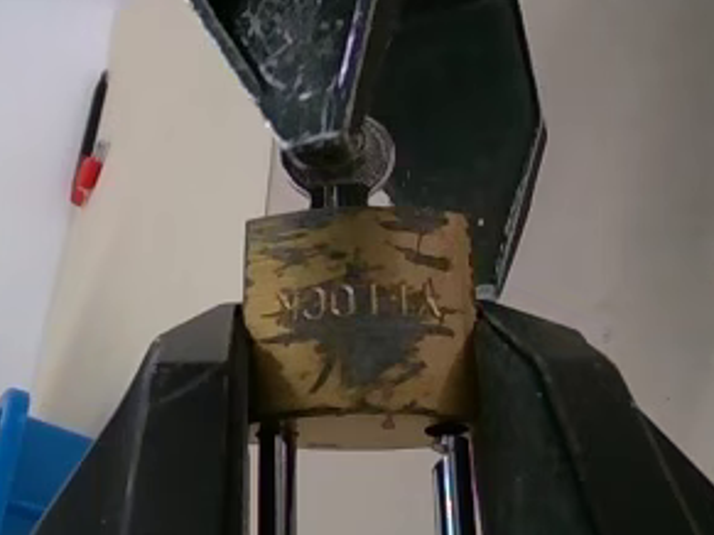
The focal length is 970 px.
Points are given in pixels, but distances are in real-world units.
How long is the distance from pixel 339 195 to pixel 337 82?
1.3 centimetres

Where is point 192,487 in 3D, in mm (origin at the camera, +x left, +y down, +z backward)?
(11, 15, -66)

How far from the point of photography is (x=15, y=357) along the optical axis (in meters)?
0.713

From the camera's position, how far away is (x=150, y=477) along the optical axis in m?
0.067

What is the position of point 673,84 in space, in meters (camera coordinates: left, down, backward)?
(-0.067, -0.039, -0.212)

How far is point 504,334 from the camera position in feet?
0.291

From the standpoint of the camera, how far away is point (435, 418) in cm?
8.9

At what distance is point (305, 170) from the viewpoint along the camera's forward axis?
0.099 m

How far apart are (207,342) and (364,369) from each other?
0.015 metres

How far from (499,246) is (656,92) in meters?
0.100

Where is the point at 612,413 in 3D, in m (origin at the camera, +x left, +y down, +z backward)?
(-0.019, 0.011, -0.074)

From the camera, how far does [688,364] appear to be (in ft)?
0.597

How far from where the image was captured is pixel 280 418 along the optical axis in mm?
91

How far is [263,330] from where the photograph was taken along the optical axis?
0.303ft

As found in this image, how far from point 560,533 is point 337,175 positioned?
0.046 m

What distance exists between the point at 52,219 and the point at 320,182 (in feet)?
2.353

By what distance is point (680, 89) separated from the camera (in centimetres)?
20.9

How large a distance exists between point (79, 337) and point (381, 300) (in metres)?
0.567
